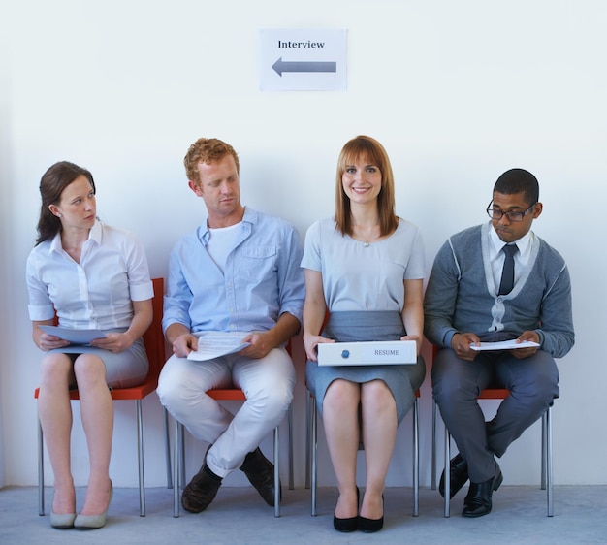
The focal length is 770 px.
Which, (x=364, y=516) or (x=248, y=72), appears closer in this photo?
(x=364, y=516)

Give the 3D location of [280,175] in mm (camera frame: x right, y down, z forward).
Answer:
(-102, -437, 3439)

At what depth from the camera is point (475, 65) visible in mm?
3363

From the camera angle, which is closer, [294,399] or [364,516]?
[364,516]

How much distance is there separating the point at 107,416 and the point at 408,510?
1.26m

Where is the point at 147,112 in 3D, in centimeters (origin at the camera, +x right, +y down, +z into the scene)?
(-70, -71, 343)

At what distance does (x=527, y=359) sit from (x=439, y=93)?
48.2 inches

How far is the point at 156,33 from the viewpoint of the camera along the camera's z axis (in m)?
3.40

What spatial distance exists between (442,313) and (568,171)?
0.89 metres

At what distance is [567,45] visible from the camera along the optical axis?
334cm

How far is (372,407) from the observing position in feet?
9.20

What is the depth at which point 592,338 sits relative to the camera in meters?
3.42

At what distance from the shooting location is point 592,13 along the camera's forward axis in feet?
10.9

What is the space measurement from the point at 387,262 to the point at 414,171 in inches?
22.1

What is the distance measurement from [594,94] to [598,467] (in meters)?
1.66

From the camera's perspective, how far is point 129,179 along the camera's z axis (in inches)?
137

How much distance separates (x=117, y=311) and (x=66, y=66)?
3.74ft

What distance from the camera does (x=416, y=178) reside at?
3410 mm

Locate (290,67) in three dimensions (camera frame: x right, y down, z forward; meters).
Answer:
(-0.06, -0.90, 3.37)

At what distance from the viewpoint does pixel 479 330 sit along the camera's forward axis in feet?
10.2
